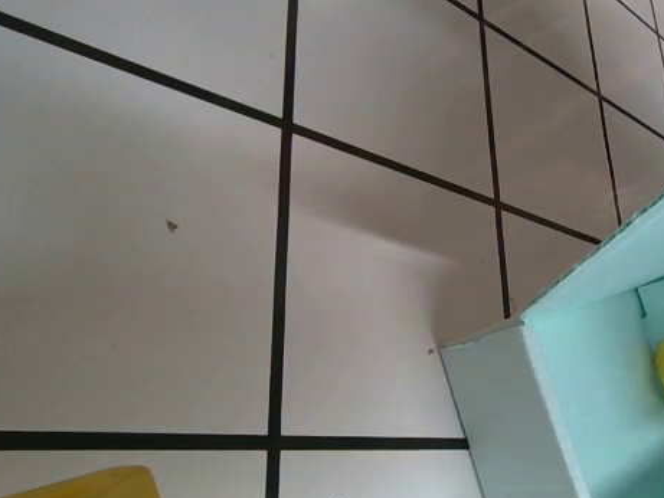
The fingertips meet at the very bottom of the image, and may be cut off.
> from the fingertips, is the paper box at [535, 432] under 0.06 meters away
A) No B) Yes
A) No
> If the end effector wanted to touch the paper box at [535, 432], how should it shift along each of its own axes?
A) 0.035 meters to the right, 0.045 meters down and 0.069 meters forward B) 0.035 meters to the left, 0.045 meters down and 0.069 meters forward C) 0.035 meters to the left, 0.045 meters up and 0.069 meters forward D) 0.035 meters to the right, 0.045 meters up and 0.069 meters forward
A) 0.035 meters to the right, 0.045 meters down and 0.069 meters forward
